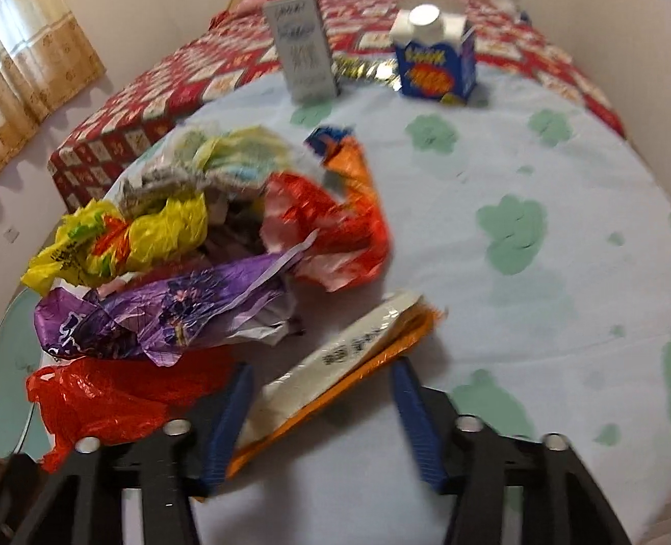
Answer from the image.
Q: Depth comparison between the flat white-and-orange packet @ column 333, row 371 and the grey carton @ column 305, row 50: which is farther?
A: The grey carton.
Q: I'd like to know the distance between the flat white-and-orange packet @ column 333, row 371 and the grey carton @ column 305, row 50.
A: 31.4 centimeters.
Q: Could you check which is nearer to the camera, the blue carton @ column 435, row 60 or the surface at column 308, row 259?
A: The surface at column 308, row 259.
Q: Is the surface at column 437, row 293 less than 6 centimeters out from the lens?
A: No.
